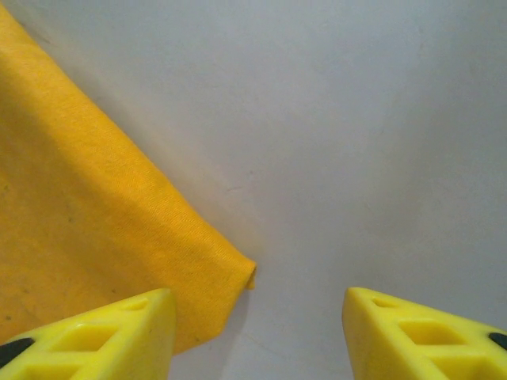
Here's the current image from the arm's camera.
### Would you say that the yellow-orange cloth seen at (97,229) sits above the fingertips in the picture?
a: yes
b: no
a

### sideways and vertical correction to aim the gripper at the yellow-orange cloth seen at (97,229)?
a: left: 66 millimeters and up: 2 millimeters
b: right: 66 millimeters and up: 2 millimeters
a

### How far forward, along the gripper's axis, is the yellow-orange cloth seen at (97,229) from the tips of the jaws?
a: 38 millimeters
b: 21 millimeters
a

